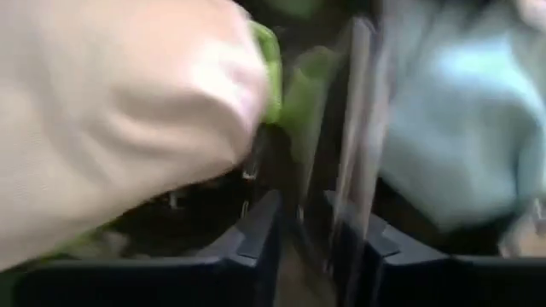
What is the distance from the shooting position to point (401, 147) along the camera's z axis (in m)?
0.153

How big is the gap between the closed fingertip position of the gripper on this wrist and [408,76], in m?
0.100

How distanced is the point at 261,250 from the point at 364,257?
0.026 meters

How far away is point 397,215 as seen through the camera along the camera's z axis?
0.588 ft

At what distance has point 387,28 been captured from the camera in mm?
175

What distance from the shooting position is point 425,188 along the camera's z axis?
0.508 feet

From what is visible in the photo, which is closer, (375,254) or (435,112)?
(375,254)

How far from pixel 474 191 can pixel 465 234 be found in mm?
56

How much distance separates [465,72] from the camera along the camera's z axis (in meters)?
0.144

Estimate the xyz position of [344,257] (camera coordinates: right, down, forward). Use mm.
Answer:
(20, 30, 81)

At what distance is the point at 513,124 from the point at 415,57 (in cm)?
6.1

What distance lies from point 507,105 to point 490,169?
3.3 cm

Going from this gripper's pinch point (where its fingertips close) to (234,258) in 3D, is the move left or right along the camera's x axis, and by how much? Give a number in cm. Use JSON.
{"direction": "left", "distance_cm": 1.9}

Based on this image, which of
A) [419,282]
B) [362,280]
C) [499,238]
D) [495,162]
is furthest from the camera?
[499,238]

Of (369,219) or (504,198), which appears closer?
(369,219)

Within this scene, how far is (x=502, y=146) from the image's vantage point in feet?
0.457

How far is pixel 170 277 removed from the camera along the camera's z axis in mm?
35

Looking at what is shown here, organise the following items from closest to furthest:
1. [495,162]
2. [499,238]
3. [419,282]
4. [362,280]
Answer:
[419,282] → [362,280] → [495,162] → [499,238]

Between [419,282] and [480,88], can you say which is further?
[480,88]

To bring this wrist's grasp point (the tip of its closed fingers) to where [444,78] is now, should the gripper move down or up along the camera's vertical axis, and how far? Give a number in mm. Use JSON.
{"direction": "up", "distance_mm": 59}

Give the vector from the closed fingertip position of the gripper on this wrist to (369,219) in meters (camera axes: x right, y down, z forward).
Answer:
(0.015, 0.000, -0.032)

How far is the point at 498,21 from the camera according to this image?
153mm

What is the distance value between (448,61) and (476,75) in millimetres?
15

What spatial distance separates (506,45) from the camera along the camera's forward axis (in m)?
0.147

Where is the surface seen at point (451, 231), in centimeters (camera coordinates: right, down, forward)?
(11.4, 5.1, 17.9)

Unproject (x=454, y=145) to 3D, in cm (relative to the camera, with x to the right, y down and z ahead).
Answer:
(9.2, -0.4, 14.3)
